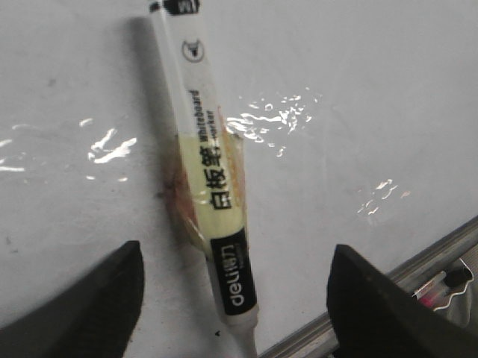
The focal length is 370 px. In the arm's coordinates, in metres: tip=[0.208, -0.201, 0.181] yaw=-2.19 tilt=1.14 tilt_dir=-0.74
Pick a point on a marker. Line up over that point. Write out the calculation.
Marker: pixel (210, 164)
Where the gripper would land: (209, 313)
Offset right in the picture ≈ -0.017 m
Offset up in the picture ≈ 0.020 m
Picture right, in the arm's axes = (cos(yaw), sin(yaw)) = (cos(-2.19), sin(-2.19)) = (-0.580, -0.814)
Picture up, in the arm's axes = (-sin(yaw), cos(yaw)) = (0.814, -0.580)
Move = offset right × picture right + offset up × picture up = -0.017 × (-0.580, -0.814) + 0.020 × (0.814, -0.580) = (0.026, 0.002) m
Target = tip + move = (0.208, -0.201) + (0.026, 0.002) = (0.234, -0.199) m
Distance to move = √(0.026² + 0.002²) = 0.026 m
Lined up before moving (within 0.02 m)? 0.026 ≥ 0.02, so no
